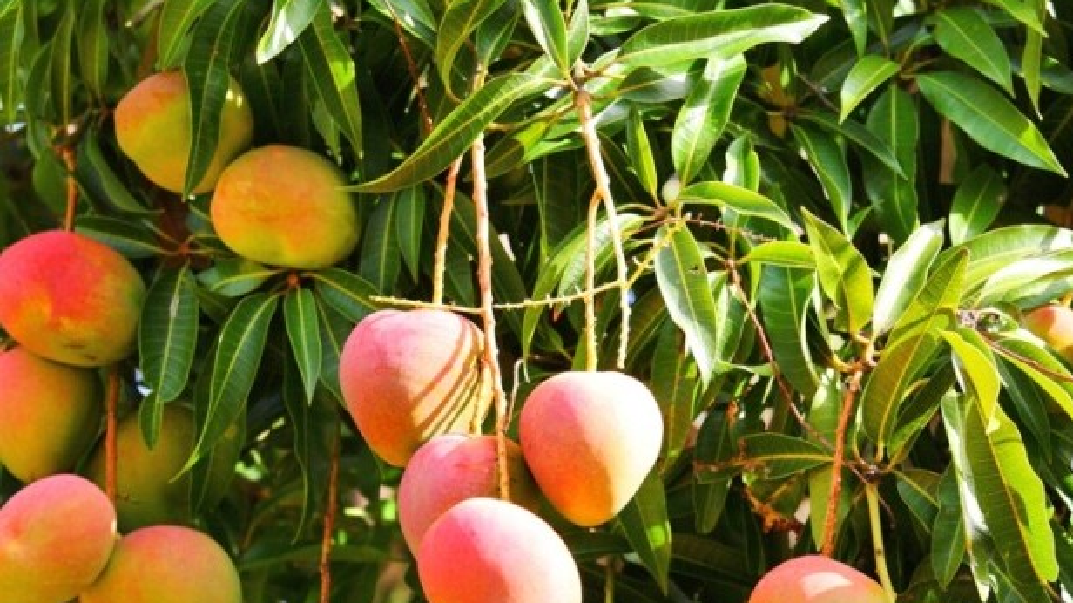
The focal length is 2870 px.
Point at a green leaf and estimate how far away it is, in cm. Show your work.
Position in the image: (716, 35)
Opposite edges: (619, 53), (824, 16)
Size in the image = sqrt((824 - 619)^2 + (53 - 16)^2) = 208 px
Actual size ≈ 12.5 cm
Distance = focal length * actual size / size in the image = 2870 * 12.5 / 208 = 172.5 cm
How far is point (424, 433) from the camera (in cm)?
161.1
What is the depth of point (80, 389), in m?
1.911
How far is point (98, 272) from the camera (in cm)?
188.0
